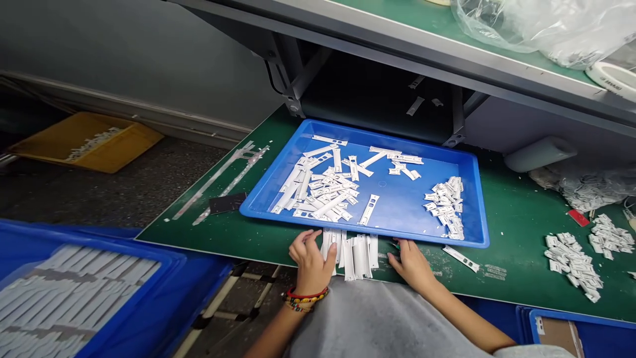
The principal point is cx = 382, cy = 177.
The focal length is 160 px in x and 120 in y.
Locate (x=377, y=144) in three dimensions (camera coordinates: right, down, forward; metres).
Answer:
(-0.017, -0.149, 0.546)

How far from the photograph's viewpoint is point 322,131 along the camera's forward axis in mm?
544

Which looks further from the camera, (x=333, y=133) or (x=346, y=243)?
(x=333, y=133)

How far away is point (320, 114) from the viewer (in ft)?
1.584

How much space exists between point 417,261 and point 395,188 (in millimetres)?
246

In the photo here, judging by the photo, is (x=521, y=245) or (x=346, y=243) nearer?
(x=346, y=243)

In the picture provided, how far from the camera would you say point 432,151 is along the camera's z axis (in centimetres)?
59.4

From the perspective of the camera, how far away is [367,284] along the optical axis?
0.325 m

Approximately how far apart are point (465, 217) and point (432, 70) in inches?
18.78

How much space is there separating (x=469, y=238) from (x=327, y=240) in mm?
378

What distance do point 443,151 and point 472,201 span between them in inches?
10.06

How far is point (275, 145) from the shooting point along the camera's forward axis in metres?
0.501

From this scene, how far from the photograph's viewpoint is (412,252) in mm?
361

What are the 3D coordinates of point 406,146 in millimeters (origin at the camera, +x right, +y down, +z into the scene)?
(84, -146, 572)

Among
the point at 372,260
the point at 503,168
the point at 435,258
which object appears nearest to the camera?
the point at 372,260

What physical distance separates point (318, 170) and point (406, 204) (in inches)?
11.23

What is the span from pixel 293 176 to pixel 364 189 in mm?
200

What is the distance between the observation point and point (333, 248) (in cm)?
31.7

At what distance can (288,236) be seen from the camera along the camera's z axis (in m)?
0.386

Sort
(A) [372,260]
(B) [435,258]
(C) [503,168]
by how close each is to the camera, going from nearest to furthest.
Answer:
1. (A) [372,260]
2. (B) [435,258]
3. (C) [503,168]

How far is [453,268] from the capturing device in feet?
1.381

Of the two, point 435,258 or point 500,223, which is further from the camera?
point 500,223

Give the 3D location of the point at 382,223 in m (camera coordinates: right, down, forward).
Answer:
(-0.002, 0.161, 0.428)
